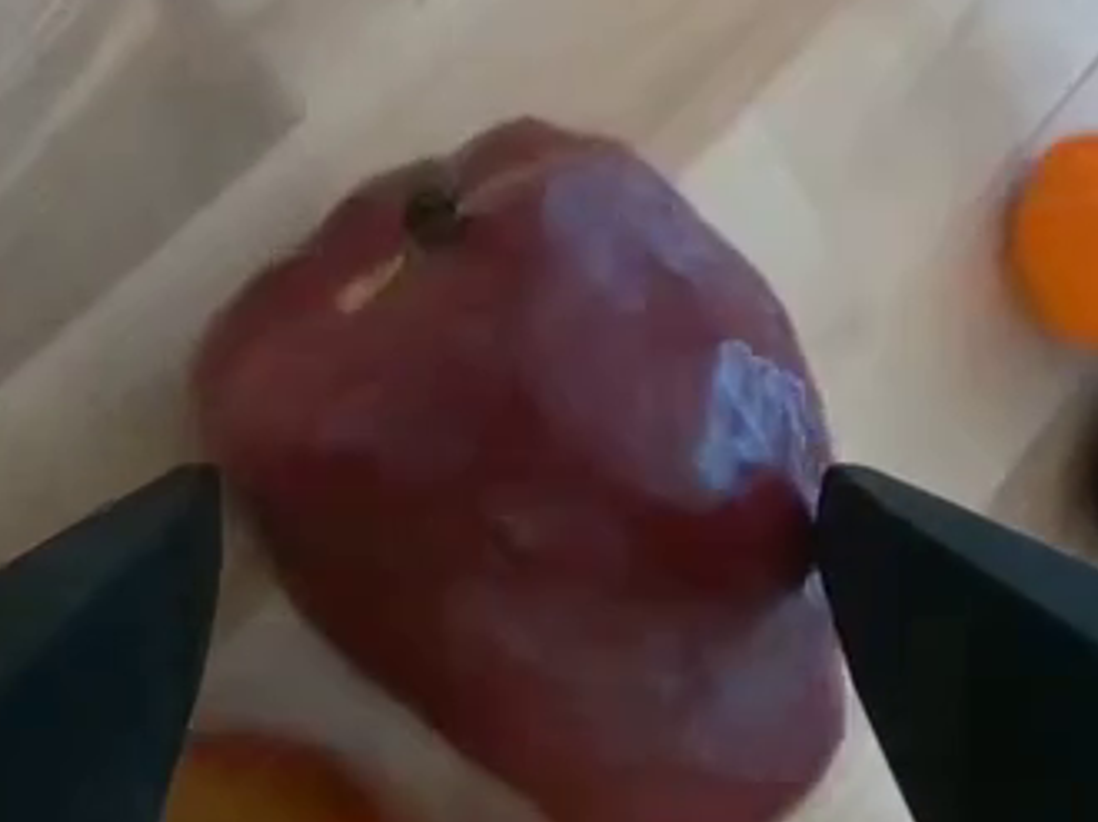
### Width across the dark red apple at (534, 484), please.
I'd put it at 7.9 cm.

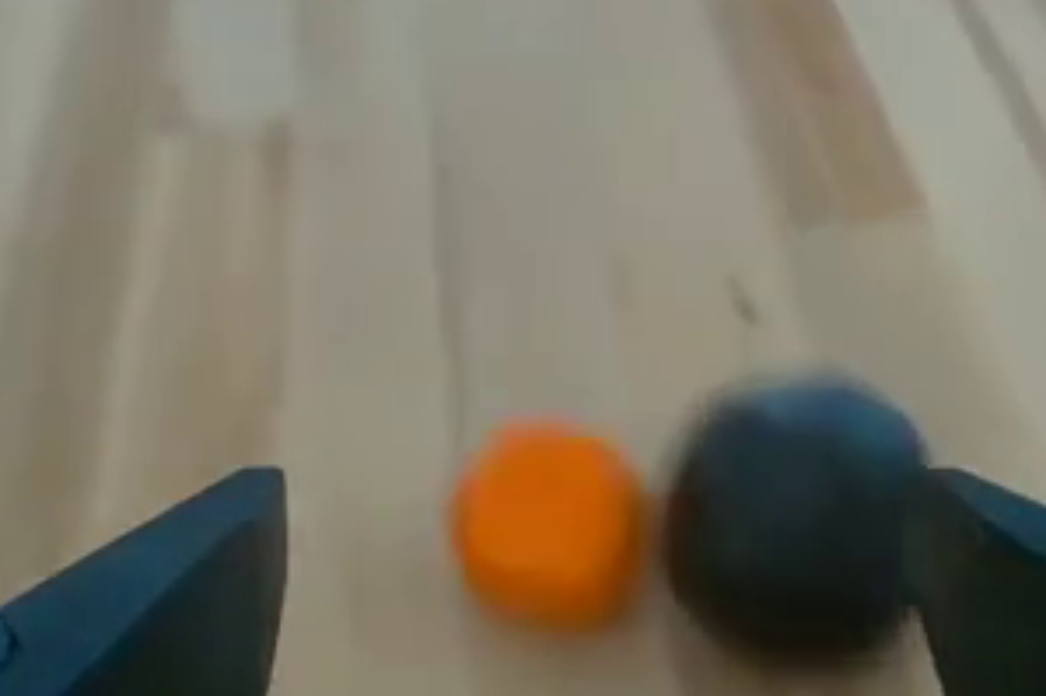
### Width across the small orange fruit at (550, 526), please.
I'd put it at 4.0 cm.

